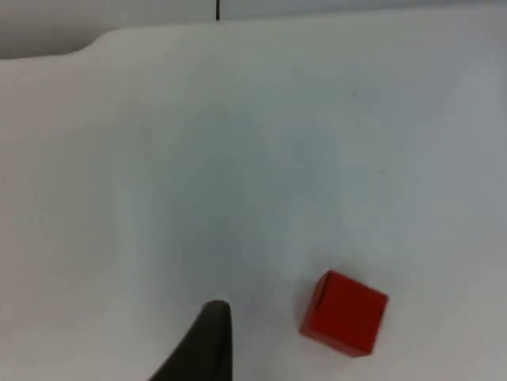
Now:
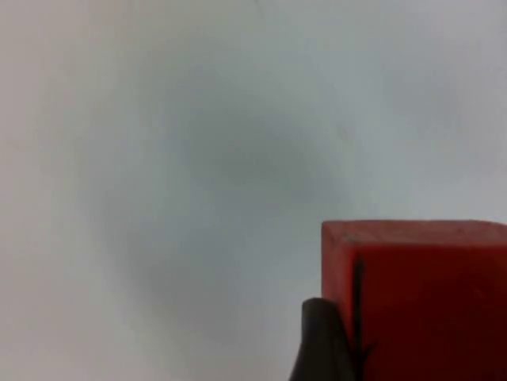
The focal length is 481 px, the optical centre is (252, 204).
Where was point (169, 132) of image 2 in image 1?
[278, 129]
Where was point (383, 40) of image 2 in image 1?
[429, 120]
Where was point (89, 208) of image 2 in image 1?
[214, 156]
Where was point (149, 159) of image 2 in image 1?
[260, 140]
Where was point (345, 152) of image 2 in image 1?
[385, 177]
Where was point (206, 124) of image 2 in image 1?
[302, 131]
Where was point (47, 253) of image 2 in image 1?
[180, 173]
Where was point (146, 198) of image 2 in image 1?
[251, 162]
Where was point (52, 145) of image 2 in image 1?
[204, 112]
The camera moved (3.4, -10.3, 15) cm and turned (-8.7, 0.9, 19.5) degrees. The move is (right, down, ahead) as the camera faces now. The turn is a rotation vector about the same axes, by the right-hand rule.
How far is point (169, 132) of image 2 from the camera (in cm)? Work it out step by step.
Match in image 1: (278, 129)
Lens distortion: small
Without the rotation = (278, 129) rotated by (8.7, -0.9, -19.5) degrees = (231, 50)
Shift in y = 50 - 132 = -82 px
Pixels from centre = 50 - 204 = -154 px
Depth = (focal length × move down - pixels from centre × move ahead) / shift = (481 × (-10.3) - (-154) × 15) / (-82) = (-4954.3 - (-2310)) / (-82) = -2644.3 / (-82) = 32.2 cm
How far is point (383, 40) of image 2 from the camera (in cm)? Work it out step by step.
Match in image 1: (429, 120)
Lens distortion: small
Without the rotation = (429, 120) rotated by (8.7, -0.9, -19.5) degrees = (377, -12)
Shift in y = -12 - 40 = -52 px
Pixels from centre = -12 - 204 = -216 px
Depth = (focal length × move down - pixels from centre × move ahead) / shift = (481 × (-10.3) - (-216) × 15) / (-52) = (-4954.3 - (-3240)) / (-52) = -1714.3 / (-52) = 33.0 cm
